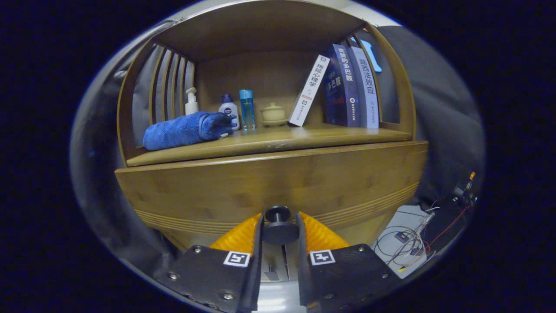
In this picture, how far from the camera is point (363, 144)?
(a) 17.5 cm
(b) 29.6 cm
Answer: a
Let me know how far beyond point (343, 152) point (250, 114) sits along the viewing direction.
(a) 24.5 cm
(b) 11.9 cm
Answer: a
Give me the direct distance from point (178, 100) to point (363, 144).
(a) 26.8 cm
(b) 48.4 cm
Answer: b
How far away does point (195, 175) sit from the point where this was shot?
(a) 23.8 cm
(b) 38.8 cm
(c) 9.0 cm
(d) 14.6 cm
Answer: d
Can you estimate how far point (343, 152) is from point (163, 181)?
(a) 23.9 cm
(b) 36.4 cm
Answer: a
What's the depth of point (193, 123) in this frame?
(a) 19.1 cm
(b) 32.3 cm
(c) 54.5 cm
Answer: a
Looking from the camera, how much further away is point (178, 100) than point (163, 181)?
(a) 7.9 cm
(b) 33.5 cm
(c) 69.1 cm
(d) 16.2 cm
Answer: d
